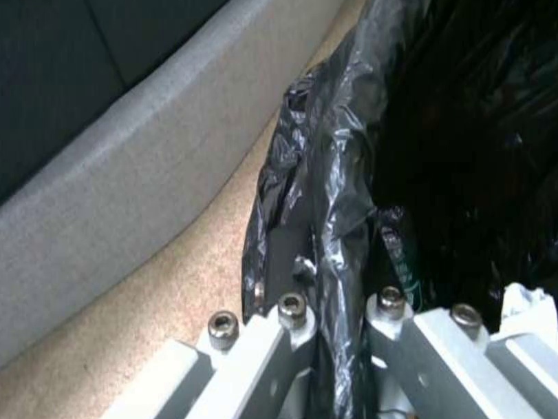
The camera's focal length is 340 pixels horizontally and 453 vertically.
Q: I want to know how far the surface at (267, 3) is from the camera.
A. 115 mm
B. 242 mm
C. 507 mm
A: C
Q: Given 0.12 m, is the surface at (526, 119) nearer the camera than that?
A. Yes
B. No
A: B
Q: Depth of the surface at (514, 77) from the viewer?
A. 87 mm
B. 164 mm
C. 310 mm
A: B
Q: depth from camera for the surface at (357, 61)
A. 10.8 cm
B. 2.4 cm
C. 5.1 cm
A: A
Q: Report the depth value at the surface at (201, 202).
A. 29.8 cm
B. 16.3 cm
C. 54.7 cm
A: C
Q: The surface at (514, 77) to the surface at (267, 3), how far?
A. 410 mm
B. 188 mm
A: A
